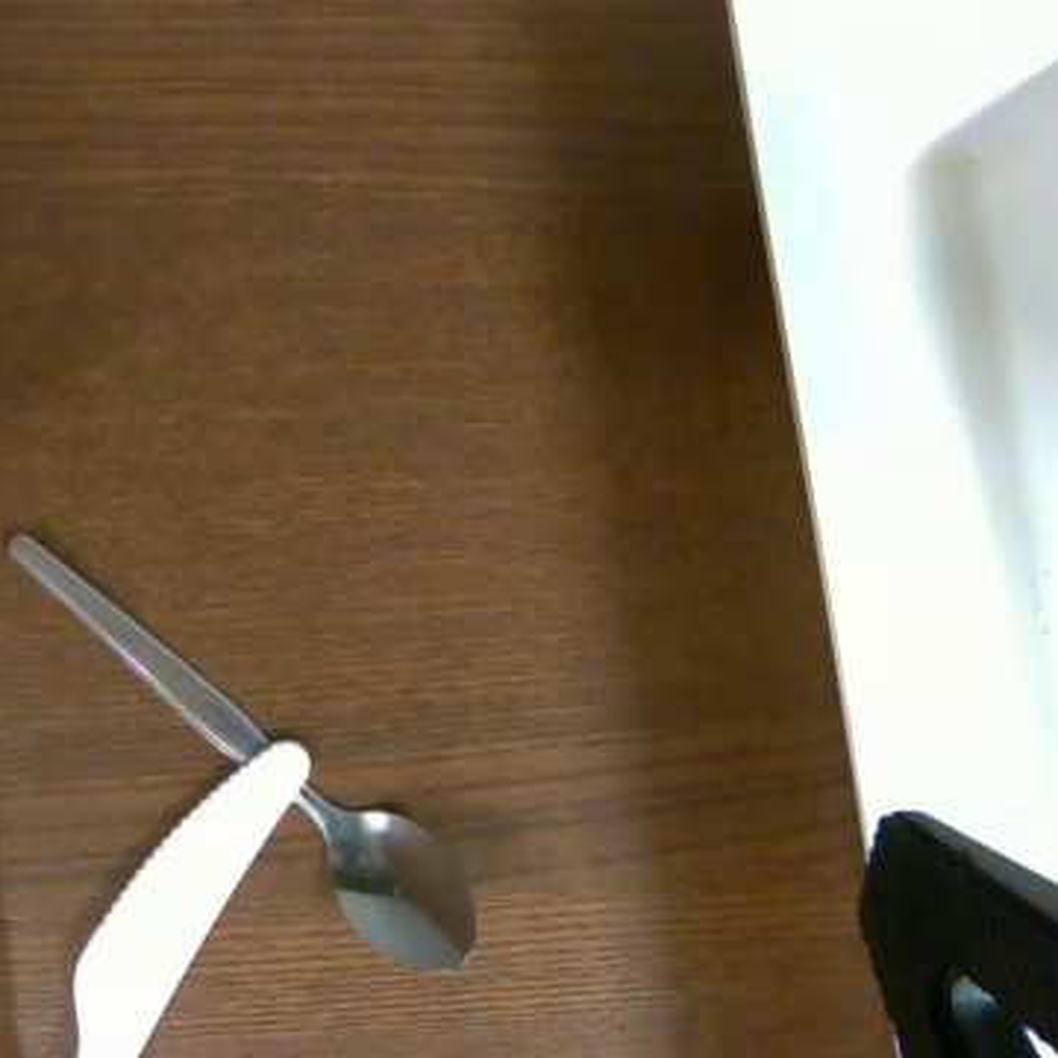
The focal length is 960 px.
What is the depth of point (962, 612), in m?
0.236
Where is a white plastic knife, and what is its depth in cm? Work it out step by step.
Position in the image: (145, 941)
Edges: (138, 870), (216, 918)
Span in the image = √((216 − 138)² + (918 − 870)²) = 92 px
Physical span ≈ 2.1 cm
Depth = focal length × physical span / span in the image = 960 × 2.1 / 92 = 21.9 cm
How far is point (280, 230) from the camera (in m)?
0.237
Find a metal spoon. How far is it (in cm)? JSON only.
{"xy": [401, 886], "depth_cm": 21.2}
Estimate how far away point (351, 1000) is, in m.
0.221
